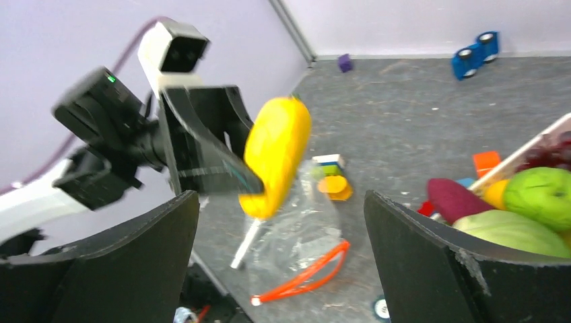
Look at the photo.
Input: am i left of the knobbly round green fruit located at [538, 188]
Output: yes
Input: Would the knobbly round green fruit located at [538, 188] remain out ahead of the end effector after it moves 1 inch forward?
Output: yes
